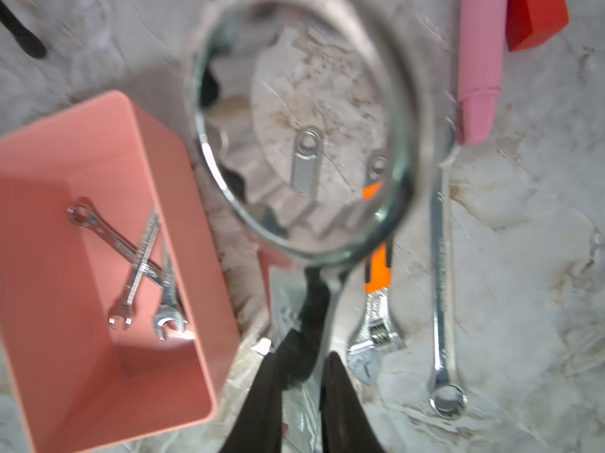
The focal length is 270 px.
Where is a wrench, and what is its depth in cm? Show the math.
Location: (447, 392)
Opposite edges: (440, 164), (448, 419)
Size in pixels = sqrt((448 - 440)^2 + (419 - 164)^2) = 255 px
Real size ≈ 22.9 cm
Distance from the camera = focal length * real size / size in pixels = 270 * 22.9 / 255 = 24.2 cm
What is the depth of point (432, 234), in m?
0.254
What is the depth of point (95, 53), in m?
0.281
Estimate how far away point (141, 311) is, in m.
0.281
